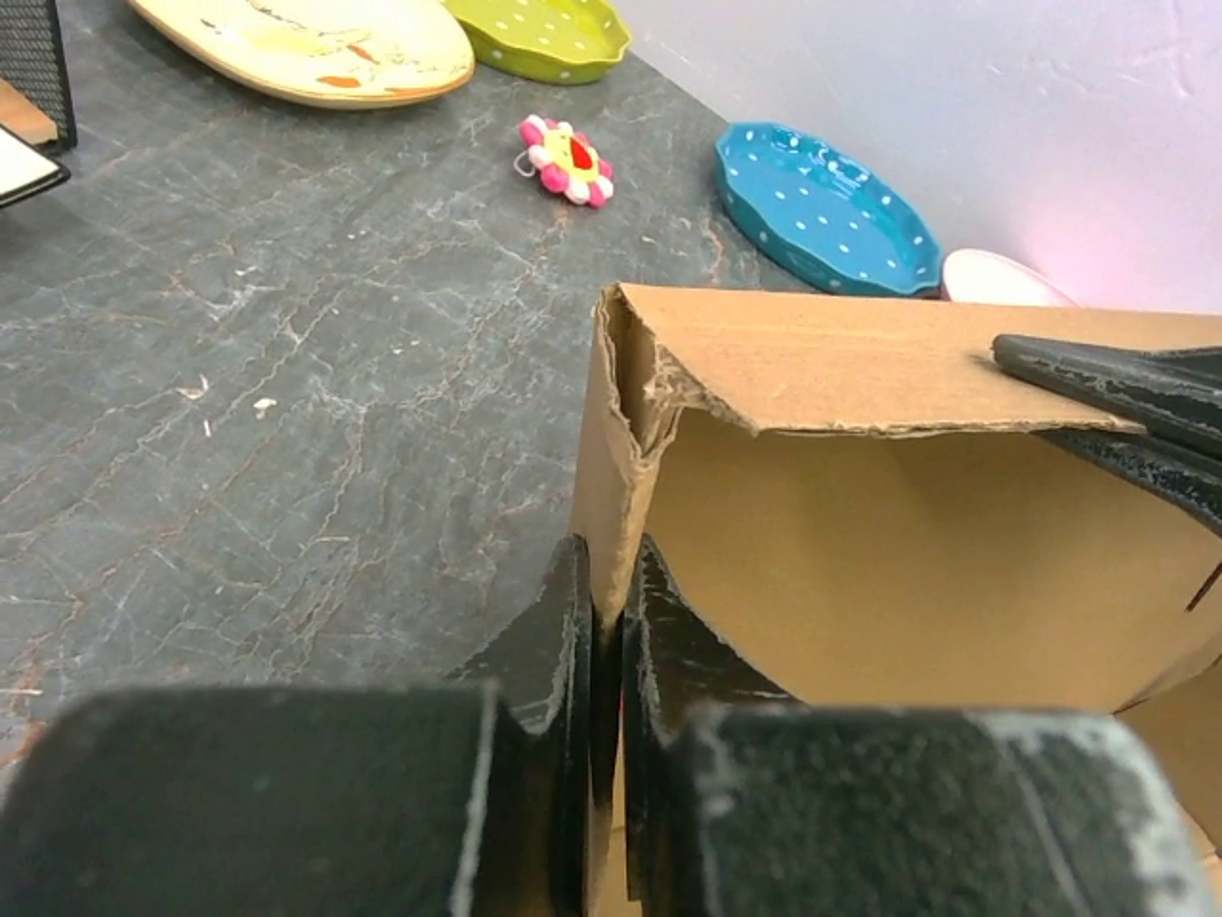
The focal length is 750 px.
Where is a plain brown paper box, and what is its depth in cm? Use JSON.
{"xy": [850, 501], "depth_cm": 20.6}
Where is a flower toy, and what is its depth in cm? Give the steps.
Position in the image: (569, 167)
Edge pixels: (519, 129), (612, 193)
Size in the image = √((612 − 519)² + (193 − 129)²) = 113 px
Physical size ≈ 6.7 cm
Distance = focal length × physical size ÷ size in the image = 750 × 6.7 ÷ 113 = 44.5 cm
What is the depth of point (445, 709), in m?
0.04
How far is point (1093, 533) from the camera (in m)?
0.23
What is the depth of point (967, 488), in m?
0.21
